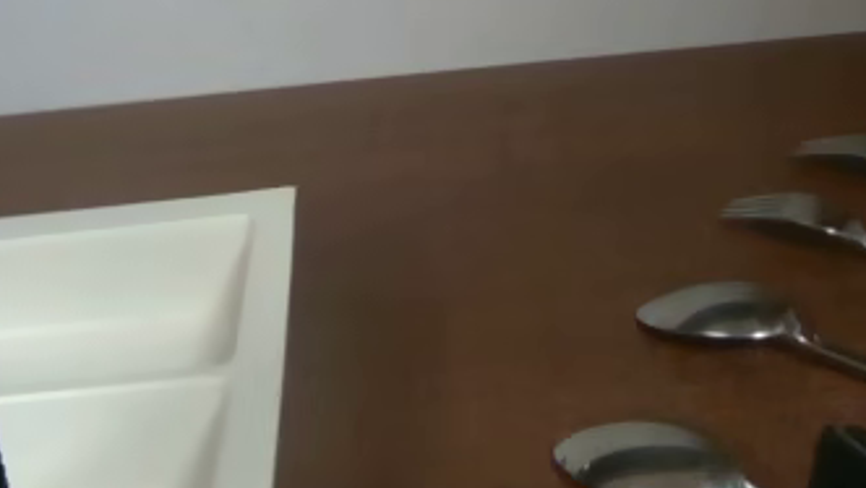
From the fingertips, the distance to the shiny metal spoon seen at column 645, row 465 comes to 24.4cm.
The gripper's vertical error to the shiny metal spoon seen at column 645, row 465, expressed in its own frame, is 16.0cm down.
